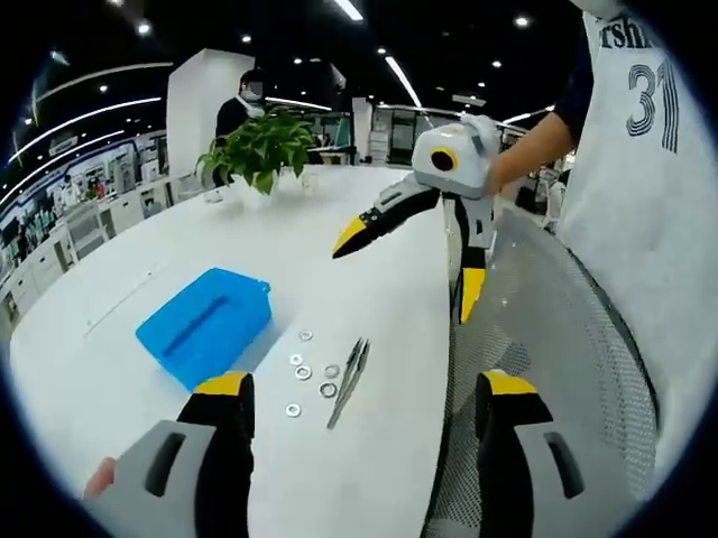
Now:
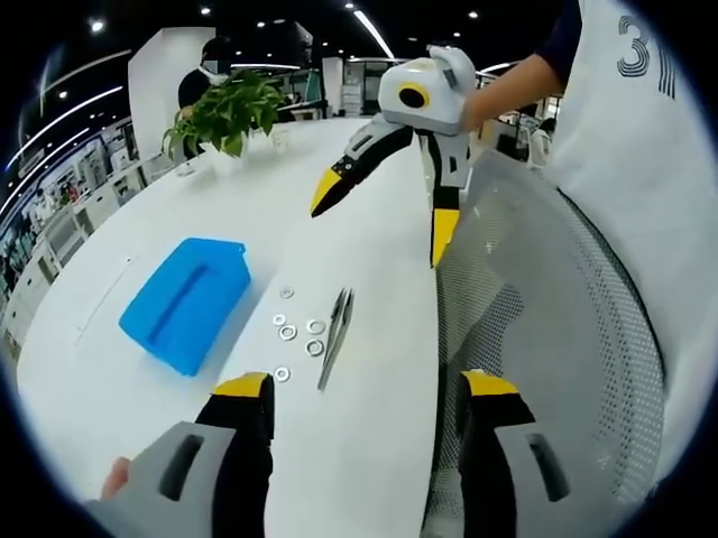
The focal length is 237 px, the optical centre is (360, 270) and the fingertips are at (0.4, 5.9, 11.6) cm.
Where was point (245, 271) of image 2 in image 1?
[267, 309]
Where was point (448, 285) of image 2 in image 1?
[460, 341]
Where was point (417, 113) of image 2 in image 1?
[446, 176]
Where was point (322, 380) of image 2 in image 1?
[331, 421]
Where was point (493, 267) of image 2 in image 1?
[501, 324]
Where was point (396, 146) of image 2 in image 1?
[424, 206]
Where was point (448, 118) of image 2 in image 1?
[473, 182]
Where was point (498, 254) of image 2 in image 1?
[509, 312]
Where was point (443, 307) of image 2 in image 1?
[453, 364]
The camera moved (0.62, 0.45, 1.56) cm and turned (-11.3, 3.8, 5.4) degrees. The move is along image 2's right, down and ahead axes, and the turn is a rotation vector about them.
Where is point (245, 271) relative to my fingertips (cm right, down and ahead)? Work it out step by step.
In image 1: (267, 309)
Lens distortion: small
With the camera's turn undone = (267, 309) rotated by (11.3, -3.8, -5.4) degrees = (252, 272)
Parallax in x = 252 − 245 = 7 px, too small to triangulate
Estimated depth ≈ 27.0 cm
Right of the camera ≈ -14.4 cm
Down from the camera ≈ 0.1 cm
From the fingertips = (right, down, depth) − fingertips = (-14.4, 0.1, 27.0) − (0.4, 5.9, 11.6) = (-14.8, -5.8, 15.4) cm
Would the fingertips close on that exact spot? no
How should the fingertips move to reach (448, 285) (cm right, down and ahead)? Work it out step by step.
In image 1: (460, 341)
Lens distortion: small
With the camera's turn undone = (460, 341) rotated by (11.3, -3.8, -5.4) degrees = (443, 283)
Parallax in x = 443 − 448 = -5 px, too small to triangulate
Estimated depth ≈ 30.0 cm
Right of the camera ≈ 11.7 cm
Down from the camera ≈ 1.9 cm
From the fingertips = (right, down, depth) − fingertips = (11.7, 1.9, 30.0) − (0.4, 5.9, 11.6) = (11.3, -4.0, 18.4) cm
Would the fingertips close on that exact spot? no
